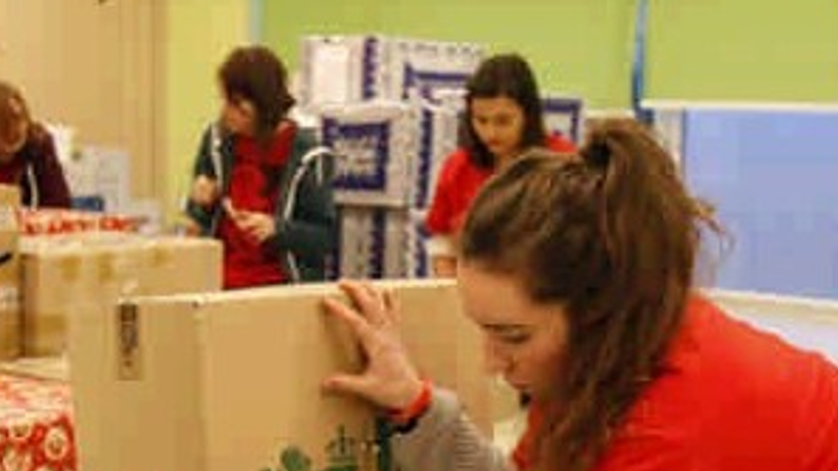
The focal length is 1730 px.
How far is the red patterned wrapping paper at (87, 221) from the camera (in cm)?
486.1
